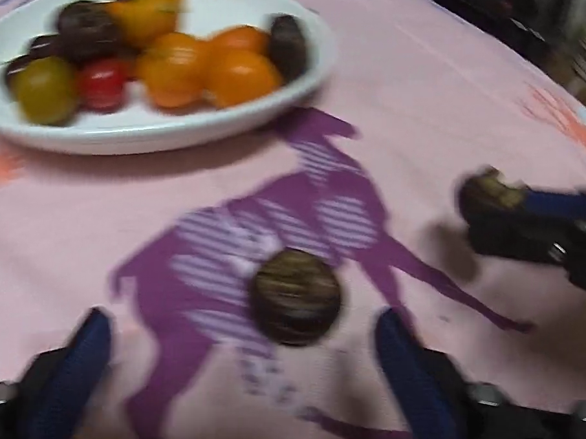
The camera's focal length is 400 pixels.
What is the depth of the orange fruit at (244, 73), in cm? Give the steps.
Real size ≈ 3.6 cm
Edge pixels: (207, 86), (273, 64)
Size in the image = sqrt((273 - 207)^2 + (86 - 64)^2) = 70 px
Distance from the camera = focal length * real size / size in the image = 400 * 3.6 / 70 = 20.6 cm
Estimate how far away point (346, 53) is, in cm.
29.3
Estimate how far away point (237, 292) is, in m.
0.16
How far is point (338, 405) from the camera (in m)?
0.13
